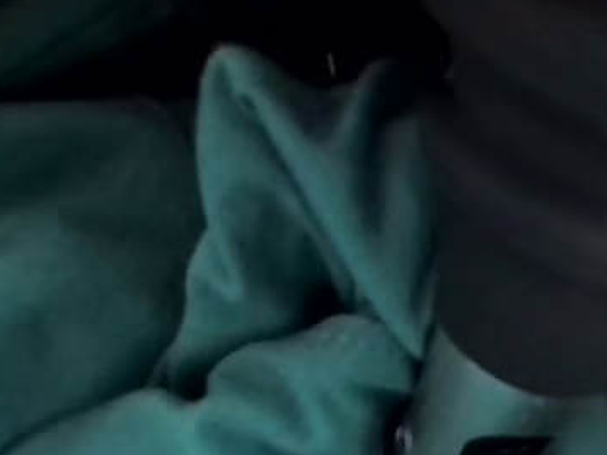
Q1. Depth comparison between the spot at [457, 84] and the spot at [602, 36]: which is farther? Answer in a sentence.
A1. Looking at the spot at [457, 84] and the spot at [602, 36], the one further back is the spot at [457, 84].

Q2. For the log: distance between the spot at [577, 190] and the spot at [457, 84]? Answer in a sentence.
A2. Measured point to point, the spot at [577, 190] and the spot at [457, 84] are 2.5cm apart.

Q3. Let me know the depth of the spot at [572, 196]. Answer in a sentence.
A3. The spot at [572, 196] appears at a camera distance of 7.5cm.

Q4. Quick one: depth of the spot at [534, 121]? Answer in a sentence.
A4. The image puts the spot at [534, 121] at a depth of 7.4cm.

Q5. Camera-to-spot at [553, 285] range? Answer in a sentence.
A5. The z-distance from the camera to the spot at [553, 285] is 8.0cm.

Q6. Camera distance of the spot at [572, 239]? Answer in a sentence.
A6. Measured from the camera, the spot at [572, 239] is 7.5cm away.

Q7. Next, the distance between the spot at [534, 121] and the spot at [602, 36]. Answer in a sentence.
A7. The Euclidean distance from the spot at [534, 121] to the spot at [602, 36] measures 1.4cm.

Q8. How much distance separates the camera from the spot at [577, 190]? Answer in a sentence.
A8. The camera sees the spot at [577, 190] at a depth of 7.5cm.

